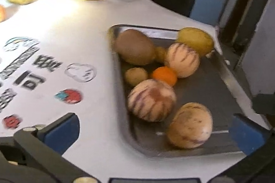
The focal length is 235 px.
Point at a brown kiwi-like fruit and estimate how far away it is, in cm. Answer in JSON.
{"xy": [134, 46], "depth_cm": 34.1}
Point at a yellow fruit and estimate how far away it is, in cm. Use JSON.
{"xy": [196, 40], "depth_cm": 39.3}
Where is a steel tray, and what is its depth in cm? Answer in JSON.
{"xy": [228, 89], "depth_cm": 36.1}
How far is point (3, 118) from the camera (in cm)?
19.6
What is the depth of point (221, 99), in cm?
33.6
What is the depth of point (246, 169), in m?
0.064
